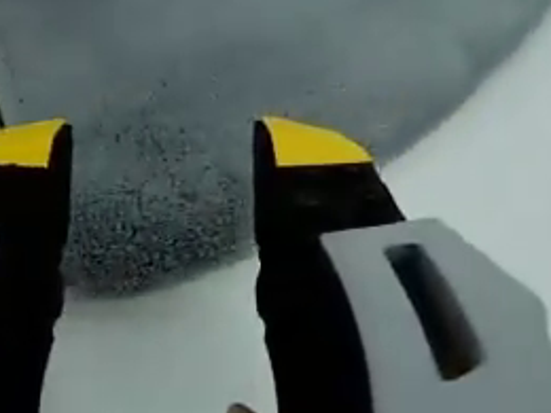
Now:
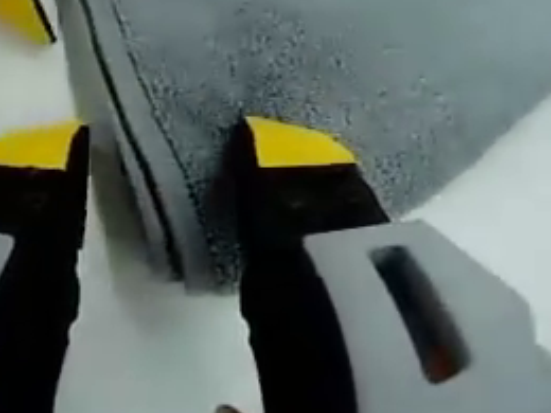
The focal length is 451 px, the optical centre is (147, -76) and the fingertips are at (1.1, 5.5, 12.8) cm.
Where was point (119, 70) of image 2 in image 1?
[9, 110]
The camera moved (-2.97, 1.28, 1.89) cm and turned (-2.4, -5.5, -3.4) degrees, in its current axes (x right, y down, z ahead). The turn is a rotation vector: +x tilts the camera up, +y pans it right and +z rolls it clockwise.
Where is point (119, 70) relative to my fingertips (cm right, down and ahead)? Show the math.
Match in image 1: (9, 110)
Lens distortion: too large to triangulate
Depth ≈ 13.3 cm
Right of the camera ≈ -0.9 cm
Down from the camera ≈ 4.5 cm
From the fingertips = (right, down, depth) - fingertips = (-0.9, 4.5, 13.3) - (1.1, 5.5, 12.8) = (-2.0, -1.0, 0.5) cm
Between the fingers? maybe
